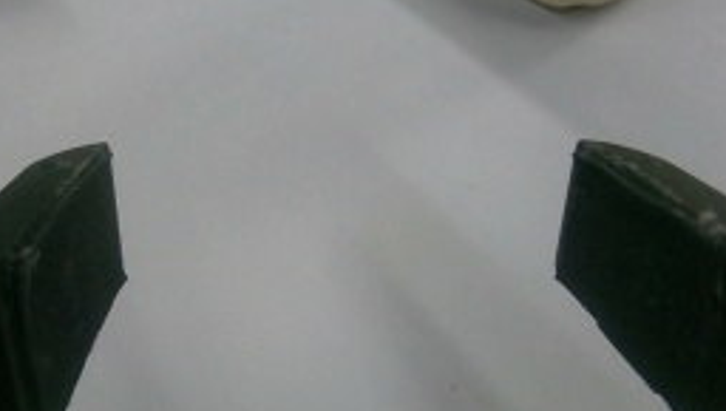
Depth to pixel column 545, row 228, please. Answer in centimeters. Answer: Around 17.8 cm.
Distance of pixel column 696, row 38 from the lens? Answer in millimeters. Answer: That's 204 mm.
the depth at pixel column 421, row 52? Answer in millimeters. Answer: Estimated at 218 mm.
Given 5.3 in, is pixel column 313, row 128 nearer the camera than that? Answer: No
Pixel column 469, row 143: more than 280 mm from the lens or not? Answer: No
